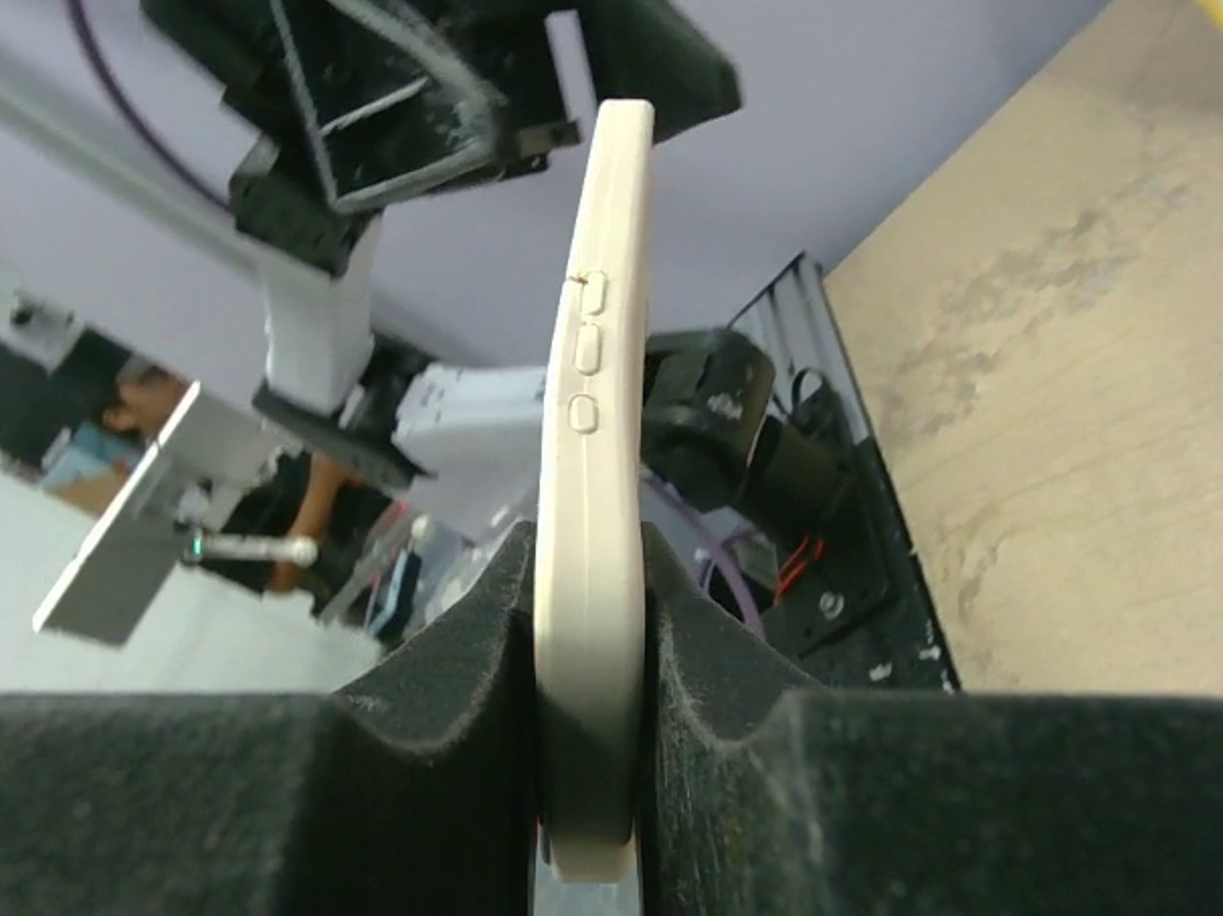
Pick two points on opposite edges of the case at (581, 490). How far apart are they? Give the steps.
Actual span ~ 1.2 cm
Opposite edges: (537, 490), (637, 491)
Apparent span = sqrt((637 - 537)**2 + (491 - 490)**2) = 100 px
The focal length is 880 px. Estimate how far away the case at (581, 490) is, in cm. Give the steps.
Depth = focal length * actual span / apparent span = 880 * 1.2 / 100 = 10.6 cm
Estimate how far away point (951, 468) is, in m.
0.479
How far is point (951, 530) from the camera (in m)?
0.455
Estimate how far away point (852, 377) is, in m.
0.608
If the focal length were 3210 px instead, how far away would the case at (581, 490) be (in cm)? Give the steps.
Depth = focal length * actual span / apparent span = 3210 * 1.2 / 100 = 38.5 cm
